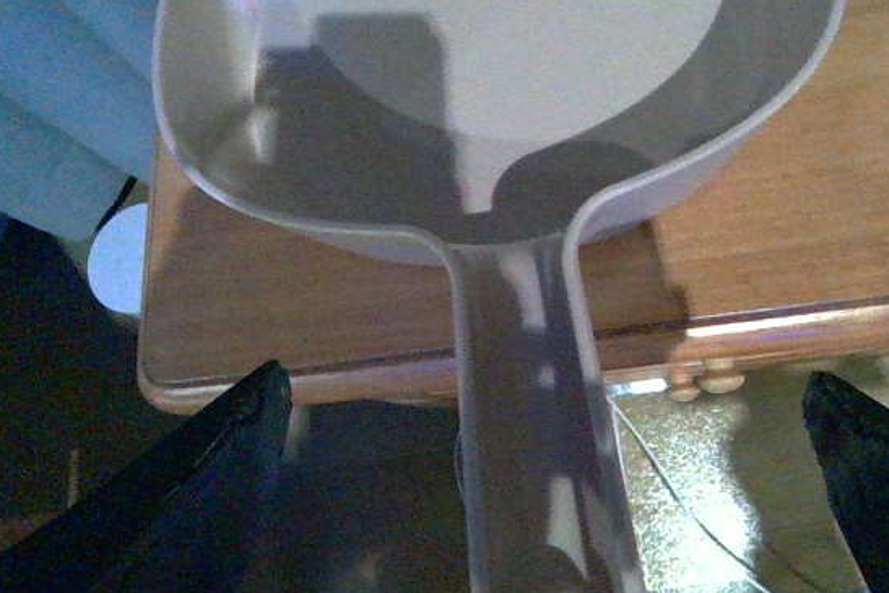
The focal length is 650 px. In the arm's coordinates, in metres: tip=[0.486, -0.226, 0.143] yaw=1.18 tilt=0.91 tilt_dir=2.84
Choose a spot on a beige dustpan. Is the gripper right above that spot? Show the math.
Beige dustpan: pixel (506, 36)
Where the gripper would land: (547, 420)
Gap right in the picture ≈ -0.013 m
Gap up in the picture ≈ 0.150 m
Picture right, in the arm's axes = (cos(yaw), sin(yaw)) = (cos(1.18), sin(1.18)) = (0.381, 0.925)
Picture up, in the arm's axes = (-sin(yaw), cos(yaw)) = (-0.925, 0.381)
Move = gap right * picture right + gap up * picture up = -0.013 * (0.381, 0.925) + 0.150 * (-0.925, 0.381) = (-0.144, 0.045) m
Goal = tip + move = (0.486, -0.226) + (-0.144, 0.045) = (0.342, -0.181) m
Distance to move = sqrt((-0.144)^2 + 0.045^2) = 0.151 m
Lined up (within 0.02 m)? 0.151 >= 0.02, so no
